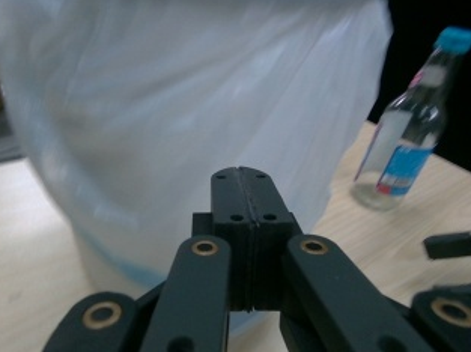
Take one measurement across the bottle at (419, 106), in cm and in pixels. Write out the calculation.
True size ≈ 21.3 cm
Edge pixels: (370, 206), (460, 27)
Size in the image = sqrt((460 - 370)^2 + (206 - 27)^2) = 200 px
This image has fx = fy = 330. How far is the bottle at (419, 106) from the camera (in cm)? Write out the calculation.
Depth = focal length * true size / size in the image = 330 * 21.3 / 200 = 35.1 cm
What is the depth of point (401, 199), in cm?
39.9
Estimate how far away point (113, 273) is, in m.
0.274
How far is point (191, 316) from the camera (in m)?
0.052
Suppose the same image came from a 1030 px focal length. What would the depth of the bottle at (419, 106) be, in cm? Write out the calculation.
Depth = focal length * true size / size in the image = 1030 * 21.3 / 200 = 109.7 cm
